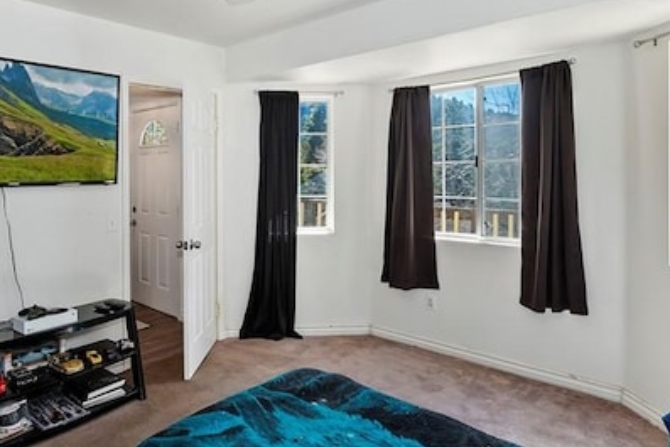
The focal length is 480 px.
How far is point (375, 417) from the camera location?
192 centimetres

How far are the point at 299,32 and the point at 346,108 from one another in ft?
3.21

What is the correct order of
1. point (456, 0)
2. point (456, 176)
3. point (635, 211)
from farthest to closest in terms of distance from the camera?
1. point (456, 176)
2. point (635, 211)
3. point (456, 0)

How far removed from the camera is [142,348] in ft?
13.1

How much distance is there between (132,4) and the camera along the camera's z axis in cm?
287

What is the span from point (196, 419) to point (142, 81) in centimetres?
259

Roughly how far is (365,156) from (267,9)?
1.68 m

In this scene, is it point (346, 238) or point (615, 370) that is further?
point (346, 238)

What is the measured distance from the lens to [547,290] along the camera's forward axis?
11.4ft

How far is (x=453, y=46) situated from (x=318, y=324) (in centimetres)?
266

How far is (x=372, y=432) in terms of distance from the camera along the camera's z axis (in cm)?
181

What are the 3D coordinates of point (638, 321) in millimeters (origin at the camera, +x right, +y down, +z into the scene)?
(1853, 581, 3207)

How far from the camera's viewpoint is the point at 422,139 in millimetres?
3991

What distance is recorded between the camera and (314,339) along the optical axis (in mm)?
4317

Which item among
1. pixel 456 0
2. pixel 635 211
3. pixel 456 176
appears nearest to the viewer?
pixel 456 0

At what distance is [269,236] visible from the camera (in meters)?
4.23

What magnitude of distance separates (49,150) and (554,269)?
343cm

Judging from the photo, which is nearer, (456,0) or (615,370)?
(456,0)

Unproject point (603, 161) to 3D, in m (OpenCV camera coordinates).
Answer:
(1.75, -0.43, 3.30)

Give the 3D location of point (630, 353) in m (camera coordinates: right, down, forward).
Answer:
(1.85, 0.80, 3.30)

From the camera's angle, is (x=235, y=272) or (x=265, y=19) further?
(x=235, y=272)

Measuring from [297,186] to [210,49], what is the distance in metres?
1.40

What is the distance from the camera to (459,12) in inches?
105
